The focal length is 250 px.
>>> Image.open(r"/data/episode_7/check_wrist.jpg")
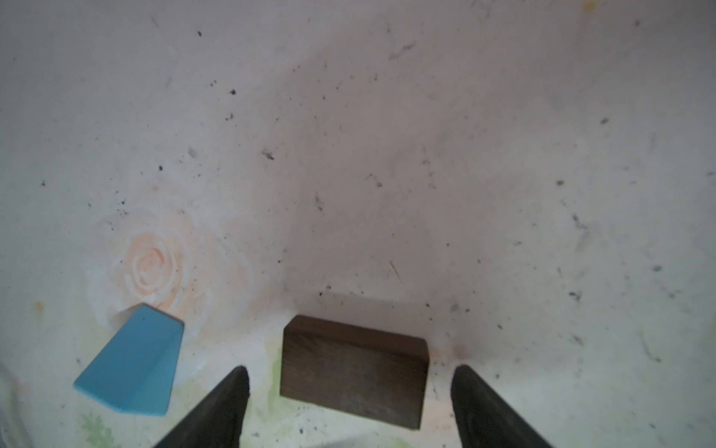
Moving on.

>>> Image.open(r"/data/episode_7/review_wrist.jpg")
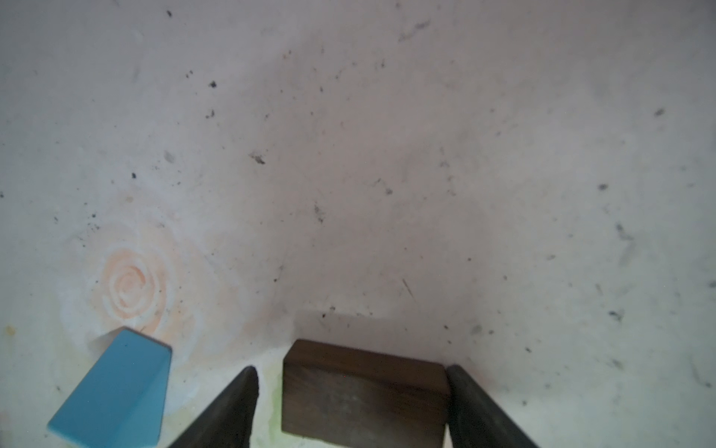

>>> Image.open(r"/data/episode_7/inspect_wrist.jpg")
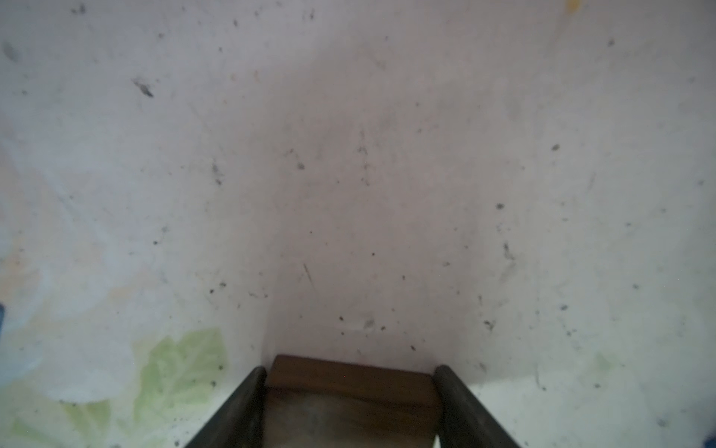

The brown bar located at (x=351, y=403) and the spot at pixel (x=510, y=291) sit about 6.6 centimeters from each other.
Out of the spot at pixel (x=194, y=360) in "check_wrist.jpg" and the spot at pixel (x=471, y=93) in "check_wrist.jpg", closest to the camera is the spot at pixel (x=471, y=93) in "check_wrist.jpg".
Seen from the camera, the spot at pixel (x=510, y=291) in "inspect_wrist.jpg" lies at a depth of 8.9 centimeters.
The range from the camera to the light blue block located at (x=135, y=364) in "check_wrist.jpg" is 11.9 centimeters.
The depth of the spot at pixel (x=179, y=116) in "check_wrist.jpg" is 11.9 centimeters.
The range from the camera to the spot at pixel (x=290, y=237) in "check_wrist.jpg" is 11.5 centimeters.
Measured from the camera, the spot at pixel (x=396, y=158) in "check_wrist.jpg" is 10.2 centimeters away.
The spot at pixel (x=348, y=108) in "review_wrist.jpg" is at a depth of 8.8 centimeters.
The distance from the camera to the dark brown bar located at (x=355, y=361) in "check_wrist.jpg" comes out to 10.1 centimeters.
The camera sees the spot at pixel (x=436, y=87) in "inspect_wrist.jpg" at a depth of 7.5 centimeters.
